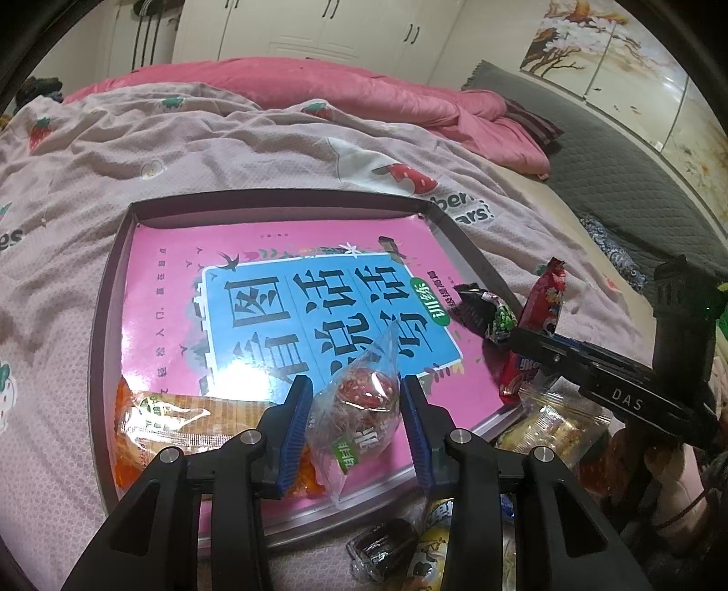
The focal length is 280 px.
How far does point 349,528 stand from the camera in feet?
0.35

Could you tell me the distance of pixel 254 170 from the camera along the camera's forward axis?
0.26 meters

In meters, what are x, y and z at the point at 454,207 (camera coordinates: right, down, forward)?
(0.126, -0.135, 0.334)

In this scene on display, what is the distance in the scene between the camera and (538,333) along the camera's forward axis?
16.4 centimetres

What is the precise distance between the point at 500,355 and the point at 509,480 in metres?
0.17

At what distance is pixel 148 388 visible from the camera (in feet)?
0.37

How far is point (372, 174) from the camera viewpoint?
0.33 m

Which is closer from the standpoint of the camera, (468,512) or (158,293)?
(468,512)

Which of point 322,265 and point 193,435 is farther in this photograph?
point 322,265

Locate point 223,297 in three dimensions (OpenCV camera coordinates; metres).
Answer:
(-0.087, -0.009, 0.166)

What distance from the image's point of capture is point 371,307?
0.657 ft

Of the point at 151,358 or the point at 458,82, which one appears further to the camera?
the point at 458,82

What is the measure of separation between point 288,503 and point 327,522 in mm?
27

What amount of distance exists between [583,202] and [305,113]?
139.7cm

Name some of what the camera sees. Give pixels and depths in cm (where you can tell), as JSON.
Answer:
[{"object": "orange packet", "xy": [168, 423], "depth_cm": 8.9}, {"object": "bed blanket", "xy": [227, 150], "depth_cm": 26.1}, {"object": "dark wrapped sweet", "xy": [384, 545], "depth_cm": 9.4}, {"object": "yellow packet", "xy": [430, 550]}]

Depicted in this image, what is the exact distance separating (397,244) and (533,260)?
0.656ft

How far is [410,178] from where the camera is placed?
327mm

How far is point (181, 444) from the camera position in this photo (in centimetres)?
8.6
